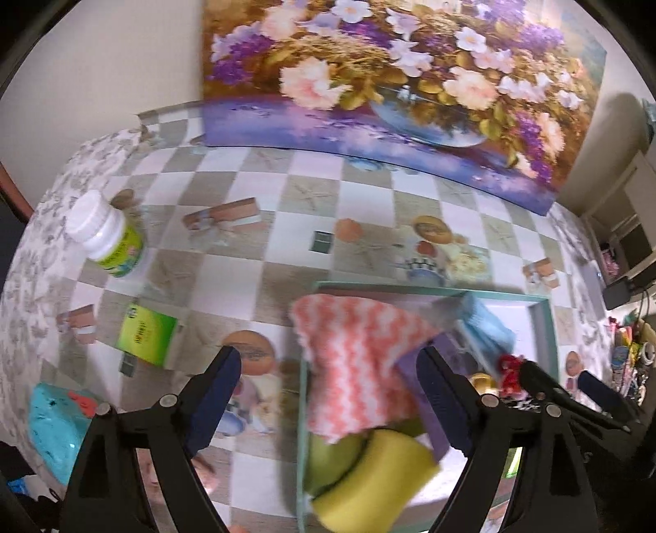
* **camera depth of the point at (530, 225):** 308 millimetres.
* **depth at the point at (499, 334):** 203 millimetres.
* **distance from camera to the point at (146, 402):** 177 millimetres.
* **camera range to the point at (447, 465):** 174 millimetres.
